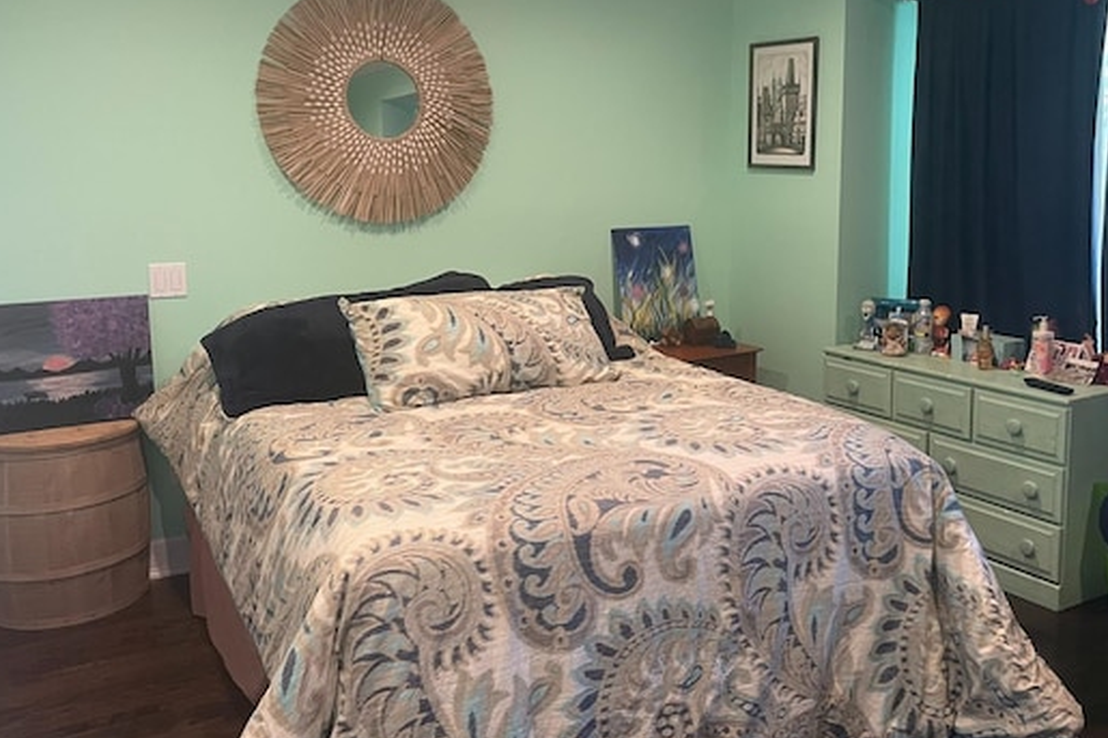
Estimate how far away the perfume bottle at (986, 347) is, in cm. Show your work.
Edges: (981, 325), (987, 370)
Physical size ≈ 16.1 cm
Size in the image = √((987 − 981)² + (370 − 325)²) = 45 px
Focal length ≈ 1030 px
Distance from the camera = focal length × physical size / size in the image = 1030 × 16.1 / 45 = 368.5 cm
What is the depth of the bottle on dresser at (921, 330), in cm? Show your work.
Edges: (923, 298), (922, 355)
Physical size ≈ 21.4 cm
Size in the image = √((923 − 922)² + (355 − 298)²) = 57 px
Distance from the camera = focal length × physical size / size in the image = 1030 × 21.4 / 57 = 386.7 cm
